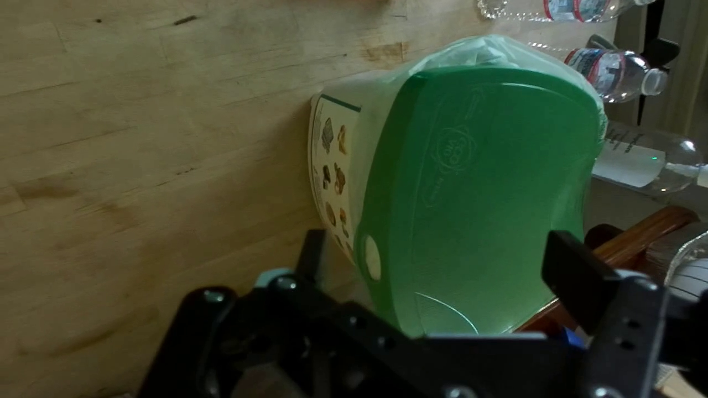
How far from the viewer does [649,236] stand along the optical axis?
0.681m

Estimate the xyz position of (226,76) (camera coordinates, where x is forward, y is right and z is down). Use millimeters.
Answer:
(393, -126, -120)

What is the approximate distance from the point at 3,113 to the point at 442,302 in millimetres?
379

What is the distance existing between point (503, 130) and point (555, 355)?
0.725 ft

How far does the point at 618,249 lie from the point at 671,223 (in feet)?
0.406

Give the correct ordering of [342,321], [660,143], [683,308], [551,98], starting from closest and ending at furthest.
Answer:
[342,321] < [683,308] < [551,98] < [660,143]

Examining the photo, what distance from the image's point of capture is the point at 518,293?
1.212ft

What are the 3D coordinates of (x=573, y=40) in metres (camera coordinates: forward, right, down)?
(0.625, 0.334, -0.247)

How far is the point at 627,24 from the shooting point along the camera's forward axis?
2.650ft

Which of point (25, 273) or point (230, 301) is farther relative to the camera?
point (25, 273)

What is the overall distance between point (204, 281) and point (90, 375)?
0.148m

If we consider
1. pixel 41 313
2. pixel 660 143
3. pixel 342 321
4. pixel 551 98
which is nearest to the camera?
pixel 342 321

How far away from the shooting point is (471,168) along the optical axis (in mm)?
286

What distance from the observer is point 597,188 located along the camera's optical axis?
806 mm

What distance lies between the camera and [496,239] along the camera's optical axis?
32.2cm

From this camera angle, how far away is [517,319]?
39.1 cm

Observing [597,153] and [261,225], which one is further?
[261,225]

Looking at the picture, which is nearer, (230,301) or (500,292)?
(230,301)

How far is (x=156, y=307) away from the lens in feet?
1.444

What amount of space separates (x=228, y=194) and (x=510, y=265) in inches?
11.39

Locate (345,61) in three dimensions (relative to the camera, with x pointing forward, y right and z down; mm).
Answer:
(450, -12, -155)

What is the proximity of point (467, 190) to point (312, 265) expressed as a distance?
0.189 meters

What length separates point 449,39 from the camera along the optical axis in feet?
1.668
